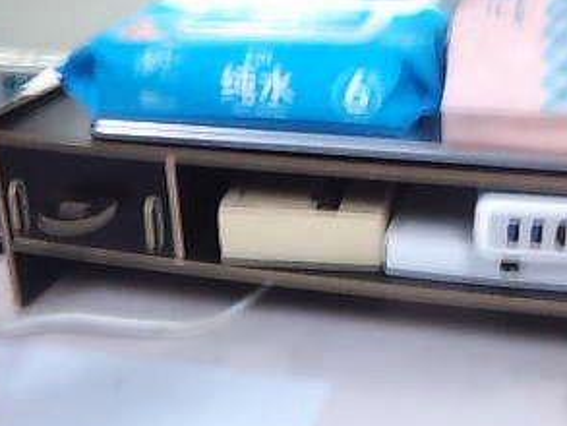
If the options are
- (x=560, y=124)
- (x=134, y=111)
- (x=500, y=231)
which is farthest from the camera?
(x=134, y=111)

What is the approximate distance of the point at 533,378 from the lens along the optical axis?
17.49 inches

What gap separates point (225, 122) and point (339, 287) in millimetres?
106

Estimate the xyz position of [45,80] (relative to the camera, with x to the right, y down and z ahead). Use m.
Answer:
(-0.183, -0.102, 0.688)

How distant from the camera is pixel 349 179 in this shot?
491 mm

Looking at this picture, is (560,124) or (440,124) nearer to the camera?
(560,124)

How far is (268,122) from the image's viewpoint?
452 millimetres

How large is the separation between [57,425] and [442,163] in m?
0.223

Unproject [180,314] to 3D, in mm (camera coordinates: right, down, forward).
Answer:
(-60, 59, 520)

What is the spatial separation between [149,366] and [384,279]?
0.432 ft

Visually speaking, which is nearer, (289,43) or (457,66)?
(457,66)

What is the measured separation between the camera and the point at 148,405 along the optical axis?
0.440 meters

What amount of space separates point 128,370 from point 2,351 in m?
0.076

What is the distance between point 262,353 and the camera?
1.569ft

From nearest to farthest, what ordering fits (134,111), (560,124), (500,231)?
(560,124)
(500,231)
(134,111)

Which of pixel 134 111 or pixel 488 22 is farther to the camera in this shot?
pixel 134 111

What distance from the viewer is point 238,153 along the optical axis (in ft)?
1.491

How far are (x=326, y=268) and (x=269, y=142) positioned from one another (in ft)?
0.256

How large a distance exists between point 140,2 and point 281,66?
0.931 feet

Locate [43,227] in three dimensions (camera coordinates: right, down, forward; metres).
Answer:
(-0.134, 0.008, 0.502)

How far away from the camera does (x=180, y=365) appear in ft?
1.548

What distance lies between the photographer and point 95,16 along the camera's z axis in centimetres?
70.1

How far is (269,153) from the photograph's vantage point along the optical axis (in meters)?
0.452
